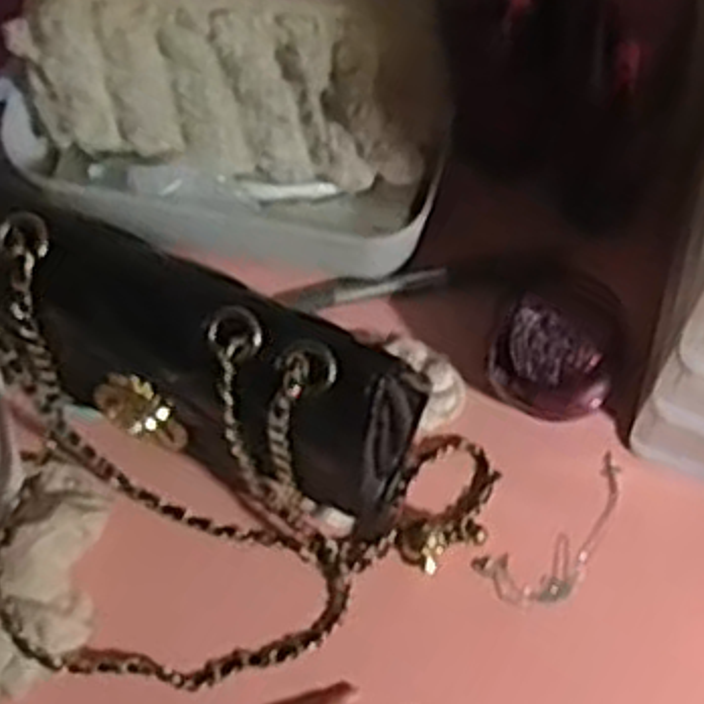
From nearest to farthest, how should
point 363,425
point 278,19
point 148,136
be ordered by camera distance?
point 363,425 → point 278,19 → point 148,136

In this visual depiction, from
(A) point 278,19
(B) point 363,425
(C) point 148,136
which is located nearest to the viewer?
(B) point 363,425

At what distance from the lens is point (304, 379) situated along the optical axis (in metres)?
0.434

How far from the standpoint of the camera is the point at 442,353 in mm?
585

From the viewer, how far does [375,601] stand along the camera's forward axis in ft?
1.815

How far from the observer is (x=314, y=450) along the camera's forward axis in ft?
1.481

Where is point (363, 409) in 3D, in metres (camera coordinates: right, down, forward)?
(0.004, 0.020, 0.438)

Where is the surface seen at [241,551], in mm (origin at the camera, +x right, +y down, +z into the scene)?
(-50, 91, 569)

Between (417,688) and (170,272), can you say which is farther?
(417,688)

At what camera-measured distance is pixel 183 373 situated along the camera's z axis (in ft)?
1.547

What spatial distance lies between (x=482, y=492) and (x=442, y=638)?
69 millimetres

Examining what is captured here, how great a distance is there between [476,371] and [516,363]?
50mm

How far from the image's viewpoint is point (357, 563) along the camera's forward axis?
558 millimetres

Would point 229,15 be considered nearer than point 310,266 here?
Yes

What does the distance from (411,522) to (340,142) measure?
0.172 metres

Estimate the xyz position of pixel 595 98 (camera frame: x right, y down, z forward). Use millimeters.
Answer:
(100, -104, 498)

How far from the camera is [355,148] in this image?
1.792 feet

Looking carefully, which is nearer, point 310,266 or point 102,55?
point 102,55

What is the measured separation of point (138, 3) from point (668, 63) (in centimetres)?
22.1

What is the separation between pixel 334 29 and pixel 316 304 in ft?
0.475

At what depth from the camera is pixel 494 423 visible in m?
0.576

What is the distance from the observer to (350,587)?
1.821ft

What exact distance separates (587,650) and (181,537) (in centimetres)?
19.3
